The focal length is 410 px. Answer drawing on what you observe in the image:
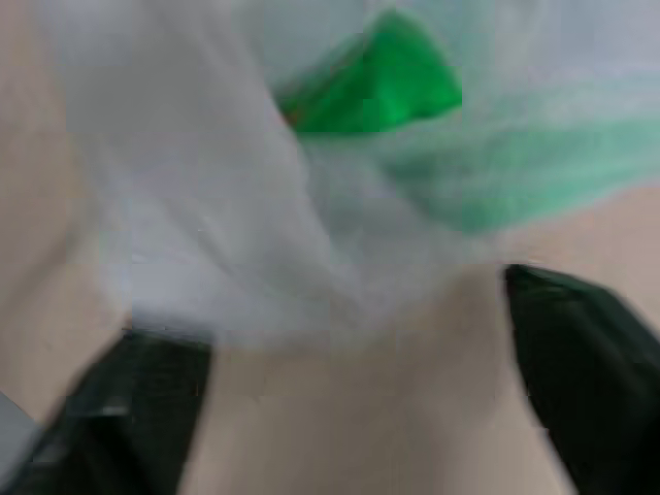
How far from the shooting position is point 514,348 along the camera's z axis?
94 millimetres

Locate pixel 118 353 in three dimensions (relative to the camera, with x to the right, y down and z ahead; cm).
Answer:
(-3.4, 1.7, 6.7)

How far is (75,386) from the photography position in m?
0.064

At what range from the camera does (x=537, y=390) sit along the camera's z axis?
81 mm

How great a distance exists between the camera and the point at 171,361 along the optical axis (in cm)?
7.2

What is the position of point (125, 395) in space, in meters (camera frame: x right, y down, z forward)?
(-0.030, 0.022, 0.061)

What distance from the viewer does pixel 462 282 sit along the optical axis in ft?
0.337

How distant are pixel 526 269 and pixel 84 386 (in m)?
0.090

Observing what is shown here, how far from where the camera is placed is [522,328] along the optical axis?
9.0 cm

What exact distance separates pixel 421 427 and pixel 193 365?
5.6cm

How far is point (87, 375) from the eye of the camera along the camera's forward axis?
0.210 ft

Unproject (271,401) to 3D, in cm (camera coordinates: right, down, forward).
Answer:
(-1.3, 3.7, 9.7)

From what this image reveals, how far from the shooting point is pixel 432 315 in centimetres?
10.2

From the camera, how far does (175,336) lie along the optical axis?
2.92 inches
